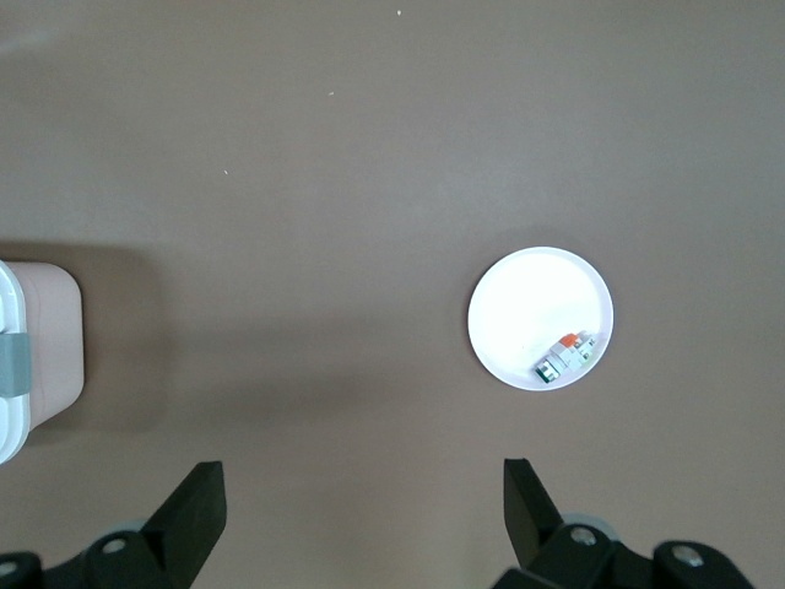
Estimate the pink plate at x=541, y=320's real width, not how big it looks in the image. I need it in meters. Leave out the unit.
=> 0.185
